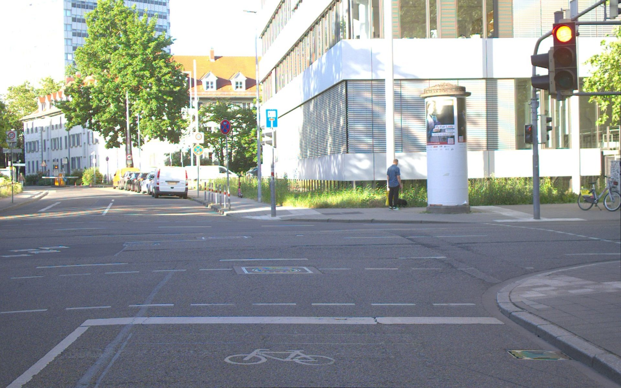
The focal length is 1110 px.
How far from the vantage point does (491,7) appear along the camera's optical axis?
5209 centimetres

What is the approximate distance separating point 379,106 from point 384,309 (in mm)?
35027

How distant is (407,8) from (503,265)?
3090 centimetres

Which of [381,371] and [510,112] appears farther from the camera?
[510,112]

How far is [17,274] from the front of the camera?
17255 millimetres

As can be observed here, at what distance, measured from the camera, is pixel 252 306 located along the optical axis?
1261cm

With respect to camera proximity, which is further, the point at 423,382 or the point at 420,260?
the point at 420,260

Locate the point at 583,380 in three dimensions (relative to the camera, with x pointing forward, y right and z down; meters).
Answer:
(8.54, 2.12, 1.46)

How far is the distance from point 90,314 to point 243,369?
156 inches

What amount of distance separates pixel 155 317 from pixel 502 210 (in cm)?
2605

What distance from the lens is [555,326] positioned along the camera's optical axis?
1085 cm

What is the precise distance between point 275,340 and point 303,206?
32.0 meters

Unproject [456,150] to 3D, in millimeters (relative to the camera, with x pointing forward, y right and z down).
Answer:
(36094, 4832, -1286)

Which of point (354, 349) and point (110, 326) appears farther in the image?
point (110, 326)

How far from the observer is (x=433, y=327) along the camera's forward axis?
11160 mm

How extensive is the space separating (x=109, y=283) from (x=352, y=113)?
33529 mm

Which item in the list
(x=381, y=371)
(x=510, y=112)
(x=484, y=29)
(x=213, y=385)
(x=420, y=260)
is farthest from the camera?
(x=484, y=29)

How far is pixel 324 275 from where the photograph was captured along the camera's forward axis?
16048 mm

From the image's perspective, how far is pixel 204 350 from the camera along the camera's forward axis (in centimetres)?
959

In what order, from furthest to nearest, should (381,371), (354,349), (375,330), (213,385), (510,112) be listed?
(510,112) → (375,330) → (354,349) → (381,371) → (213,385)

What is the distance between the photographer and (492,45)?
47.5 meters

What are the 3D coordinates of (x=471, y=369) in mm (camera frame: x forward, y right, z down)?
(8939, 1316, 1437)

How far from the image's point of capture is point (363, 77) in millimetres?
46909
